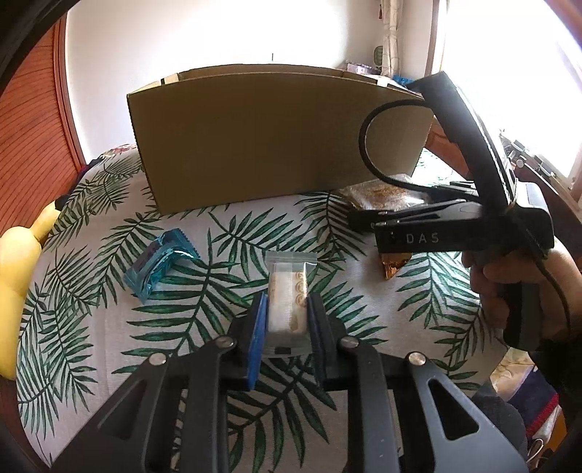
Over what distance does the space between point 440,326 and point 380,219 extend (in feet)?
0.31

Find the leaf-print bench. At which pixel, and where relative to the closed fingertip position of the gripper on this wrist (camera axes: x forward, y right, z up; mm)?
[182, 306], offset (2, -71, -8)

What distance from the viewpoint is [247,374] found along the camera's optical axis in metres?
0.07

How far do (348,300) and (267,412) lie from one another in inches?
3.55

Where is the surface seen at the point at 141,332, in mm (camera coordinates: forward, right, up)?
(115, -97, -60)

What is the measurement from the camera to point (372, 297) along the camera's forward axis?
0.15 m

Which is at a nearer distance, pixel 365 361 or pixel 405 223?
pixel 365 361

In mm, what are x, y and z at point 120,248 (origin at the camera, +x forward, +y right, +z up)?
(159, -151, -6)

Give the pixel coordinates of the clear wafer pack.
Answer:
(289,291)

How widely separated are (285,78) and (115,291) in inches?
8.01

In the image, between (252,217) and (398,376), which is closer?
(398,376)

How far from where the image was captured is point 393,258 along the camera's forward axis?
6.00 inches

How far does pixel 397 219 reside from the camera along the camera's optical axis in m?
0.14

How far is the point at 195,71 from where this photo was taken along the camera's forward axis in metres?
0.26

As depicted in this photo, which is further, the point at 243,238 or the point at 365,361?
the point at 243,238

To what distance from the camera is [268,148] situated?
0.570 ft

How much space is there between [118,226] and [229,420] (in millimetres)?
201

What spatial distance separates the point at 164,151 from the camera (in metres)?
0.14

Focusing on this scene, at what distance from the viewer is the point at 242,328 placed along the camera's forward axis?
89mm
